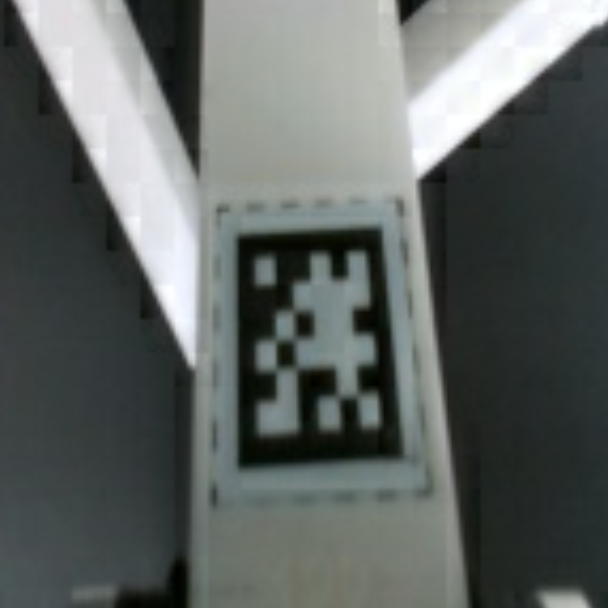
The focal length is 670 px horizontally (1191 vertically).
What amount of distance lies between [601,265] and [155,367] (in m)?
0.218

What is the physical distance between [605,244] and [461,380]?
0.254 ft

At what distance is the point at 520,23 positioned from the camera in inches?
9.62

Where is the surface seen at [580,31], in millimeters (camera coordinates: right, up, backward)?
(102, 56, -250)

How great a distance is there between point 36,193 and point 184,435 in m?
0.100

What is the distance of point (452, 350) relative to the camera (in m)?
0.338

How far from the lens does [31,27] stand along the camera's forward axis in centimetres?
21.1

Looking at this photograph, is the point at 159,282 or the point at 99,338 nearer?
the point at 159,282

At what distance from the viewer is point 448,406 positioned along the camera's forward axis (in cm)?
35.2

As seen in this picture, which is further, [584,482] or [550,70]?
[584,482]

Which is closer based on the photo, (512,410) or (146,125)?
(146,125)

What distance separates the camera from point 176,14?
250mm

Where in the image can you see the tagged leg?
[316,278]

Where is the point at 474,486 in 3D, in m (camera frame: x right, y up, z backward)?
(0.094, -0.057, -0.377)

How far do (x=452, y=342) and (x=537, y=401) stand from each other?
0.192 feet

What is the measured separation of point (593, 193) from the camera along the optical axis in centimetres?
31.8

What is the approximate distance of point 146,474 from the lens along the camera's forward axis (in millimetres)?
332

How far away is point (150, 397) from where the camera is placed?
1.033ft
